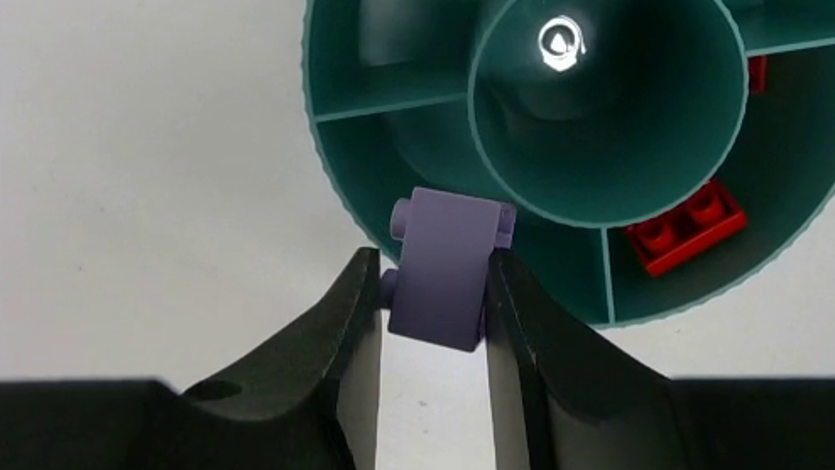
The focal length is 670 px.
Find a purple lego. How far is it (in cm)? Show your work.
Location: (452, 232)
Endpoints: (426, 340), (458, 195)
Size in the image = √((458 - 426)² + (340 - 195)²) = 148 px
Physical size ≈ 3.0 cm
Distance from the camera = focal length × physical size / size in the image = 670 × 3.0 / 148 = 13.6 cm
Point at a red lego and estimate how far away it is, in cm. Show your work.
Location: (695, 225)
Endpoints: (639, 254), (735, 201)
Size in the image = √((735 - 639)² + (254 - 201)²) = 110 px
Physical size ≈ 3.1 cm
Distance from the camera = focal length × physical size / size in the image = 670 × 3.1 / 110 = 18.9 cm
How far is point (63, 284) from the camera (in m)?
0.30
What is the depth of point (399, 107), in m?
0.17
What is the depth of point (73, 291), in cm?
30.4
